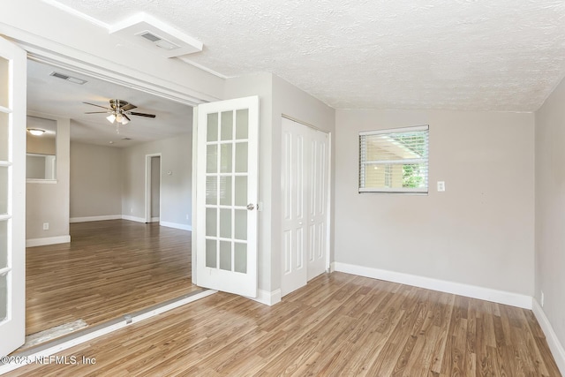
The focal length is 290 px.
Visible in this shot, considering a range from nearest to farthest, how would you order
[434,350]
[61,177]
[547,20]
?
[547,20]
[434,350]
[61,177]

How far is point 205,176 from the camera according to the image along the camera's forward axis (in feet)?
10.9

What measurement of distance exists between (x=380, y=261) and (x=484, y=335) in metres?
1.54

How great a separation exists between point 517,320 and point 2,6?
15.3ft

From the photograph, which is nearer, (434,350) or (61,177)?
(434,350)

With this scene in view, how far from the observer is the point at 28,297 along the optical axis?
3082mm

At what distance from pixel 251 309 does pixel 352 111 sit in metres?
2.93

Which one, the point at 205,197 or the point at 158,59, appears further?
the point at 205,197

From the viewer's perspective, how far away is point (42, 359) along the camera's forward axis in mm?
2014

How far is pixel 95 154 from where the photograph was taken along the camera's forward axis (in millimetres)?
9492

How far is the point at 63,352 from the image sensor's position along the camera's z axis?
2117mm

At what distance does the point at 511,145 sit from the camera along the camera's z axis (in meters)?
3.18

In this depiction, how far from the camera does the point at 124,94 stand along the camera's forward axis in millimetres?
4262

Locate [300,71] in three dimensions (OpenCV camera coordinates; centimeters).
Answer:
(18, -114, 289)

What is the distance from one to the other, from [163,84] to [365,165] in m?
2.76

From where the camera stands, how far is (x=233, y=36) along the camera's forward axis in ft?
7.44

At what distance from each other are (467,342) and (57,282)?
441cm

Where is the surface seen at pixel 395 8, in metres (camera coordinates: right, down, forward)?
(0.64, -1.02, 1.67)

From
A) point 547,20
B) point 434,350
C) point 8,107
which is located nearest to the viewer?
point 547,20

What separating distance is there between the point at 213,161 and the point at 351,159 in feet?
6.55

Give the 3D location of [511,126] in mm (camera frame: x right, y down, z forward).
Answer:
(2474, -667, 3184)

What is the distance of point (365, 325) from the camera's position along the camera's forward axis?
2.66m
